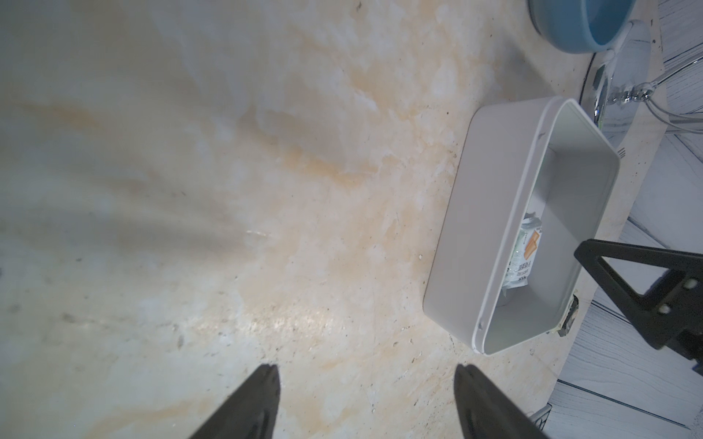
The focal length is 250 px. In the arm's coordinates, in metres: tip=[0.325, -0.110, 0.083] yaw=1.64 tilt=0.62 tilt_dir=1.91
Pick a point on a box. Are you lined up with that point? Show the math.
Box: at (483, 228)
Spot straight below the gripper: (293, 286)
Error right in the picture ~ 0.130 m
Error up in the picture ~ 0.022 m
Picture right, in the arm's axes = (cos(yaw), sin(yaw)) = (cos(1.64), sin(1.64)) = (-0.069, 0.998)
Picture up, in the arm's axes = (-sin(yaw), cos(yaw)) = (-0.998, -0.069)
Move = error right * picture right + error up * picture up = 0.130 * (-0.069, 0.998) + 0.022 * (-0.998, -0.069) = (-0.031, 0.128) m
Target = tip + move = (0.325, -0.110) + (-0.031, 0.128) = (0.294, 0.018) m
Length of the move = sqrt((-0.031)**2 + 0.128**2) = 0.132 m
Lined up (within 0.02 m)? 0.132 >= 0.02, so no
